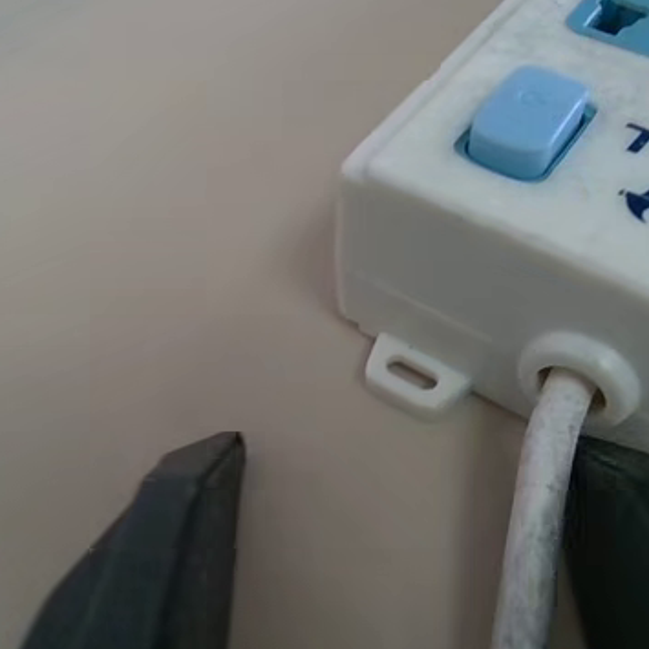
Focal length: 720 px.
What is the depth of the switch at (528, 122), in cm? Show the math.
Physical size ≈ 1.2 cm
Edge pixels: (491, 97), (565, 147)
Apparent size = √((565 - 491)² + (147 - 97)²) = 89 px
Depth = focal length × physical size / apparent size = 720 × 1.2 / 89 = 9.7 cm
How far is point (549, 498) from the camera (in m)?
0.086
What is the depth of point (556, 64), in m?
0.105
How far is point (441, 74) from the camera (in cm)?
10.5
